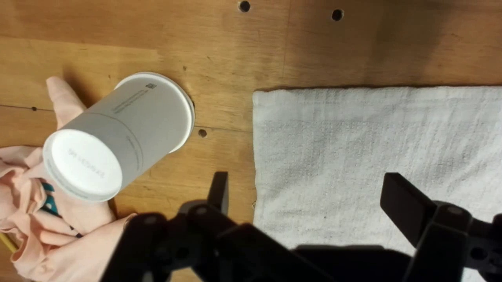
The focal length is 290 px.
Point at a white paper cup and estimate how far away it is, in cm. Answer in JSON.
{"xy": [133, 128], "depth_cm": 22.4}
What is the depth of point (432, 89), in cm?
25.8
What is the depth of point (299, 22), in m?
0.254
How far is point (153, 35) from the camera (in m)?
0.279
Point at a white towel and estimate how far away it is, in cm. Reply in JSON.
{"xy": [337, 136], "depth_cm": 29.1}
